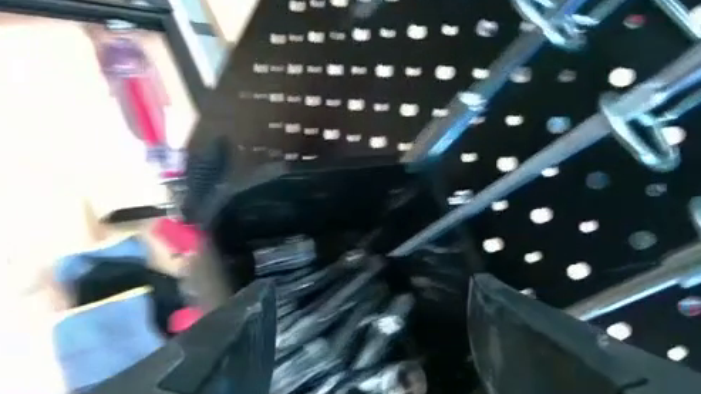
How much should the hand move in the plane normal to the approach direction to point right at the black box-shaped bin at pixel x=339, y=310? 0.4 centimetres left, then 4.5 centimetres down.
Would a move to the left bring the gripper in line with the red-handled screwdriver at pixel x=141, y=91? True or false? True.
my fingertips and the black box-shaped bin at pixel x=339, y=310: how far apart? 8.5 centimetres.
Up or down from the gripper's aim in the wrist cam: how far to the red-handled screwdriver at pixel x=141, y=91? 3.5 centimetres up.
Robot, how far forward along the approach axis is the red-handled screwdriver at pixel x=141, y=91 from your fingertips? 17.4 centimetres.
